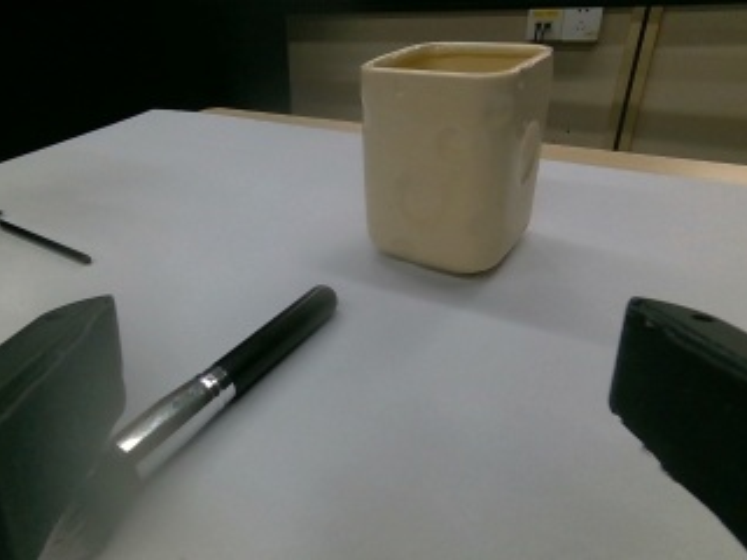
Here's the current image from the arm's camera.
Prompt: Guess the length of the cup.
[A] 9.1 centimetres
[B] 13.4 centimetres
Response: B

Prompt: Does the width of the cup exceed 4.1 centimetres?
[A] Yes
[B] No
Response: A

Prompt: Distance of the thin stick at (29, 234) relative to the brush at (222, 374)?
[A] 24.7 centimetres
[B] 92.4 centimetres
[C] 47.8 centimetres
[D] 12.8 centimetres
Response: A

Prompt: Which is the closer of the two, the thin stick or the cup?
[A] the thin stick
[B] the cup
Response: B

